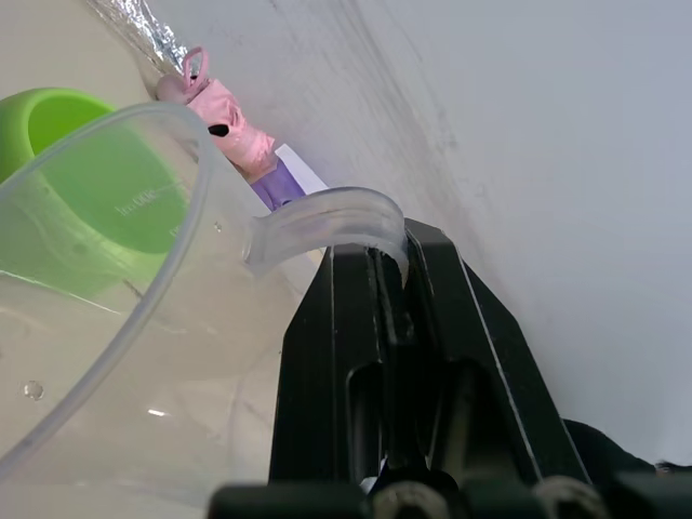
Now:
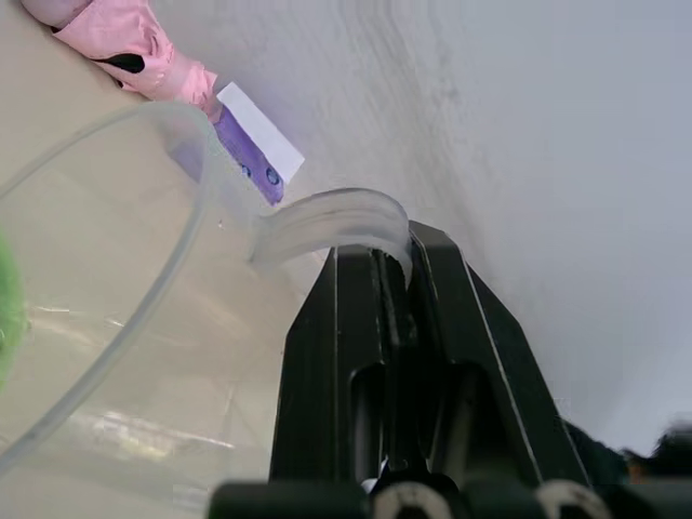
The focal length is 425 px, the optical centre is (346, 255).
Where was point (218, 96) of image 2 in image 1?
[276, 152]
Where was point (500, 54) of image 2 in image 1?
[486, 110]
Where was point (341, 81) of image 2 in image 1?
[365, 139]
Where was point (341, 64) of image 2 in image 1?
[364, 127]
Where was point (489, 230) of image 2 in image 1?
[497, 254]
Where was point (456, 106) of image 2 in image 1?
[457, 152]
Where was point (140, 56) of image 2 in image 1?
[226, 126]
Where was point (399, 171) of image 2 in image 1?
[416, 207]
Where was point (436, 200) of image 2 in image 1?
[449, 230]
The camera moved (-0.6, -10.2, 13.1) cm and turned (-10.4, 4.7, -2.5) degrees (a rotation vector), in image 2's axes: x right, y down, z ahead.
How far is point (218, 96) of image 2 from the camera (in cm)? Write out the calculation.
Match in image 1: (276, 152)
Lens distortion: small
With the camera's turn undone = (276, 152) rotated by (10.4, -4.7, 2.5) degrees = (240, 59)
Disparity in y = 59 − 96 = -37 px
Pixels from centre = 59 − 255 = -196 px
Depth = (focal length × move down − pixels from centre × move ahead) / disparity = (425 × (-10.2) − (-196) × 13.1) / (-37) = (-4335 − (-2567.6)) / (-37) = -1767.4 / (-37) = 47.8 cm
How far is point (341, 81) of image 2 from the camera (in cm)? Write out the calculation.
Match in image 1: (365, 139)
Lens distortion: small
With the camera's turn undone = (365, 139) rotated by (10.4, -4.7, 2.5) degrees = (337, 51)
Disparity in y = 51 − 81 = -30 px
Pixels from centre = 51 − 255 = -204 px
Depth = (focal length × move down − pixels from centre × move ahead) / disparity = (425 × (-10.2) − (-204) × 13.1) / (-30) = (-4335 − (-2672.4)) / (-30) = -1662.6 / (-30) = 55.4 cm
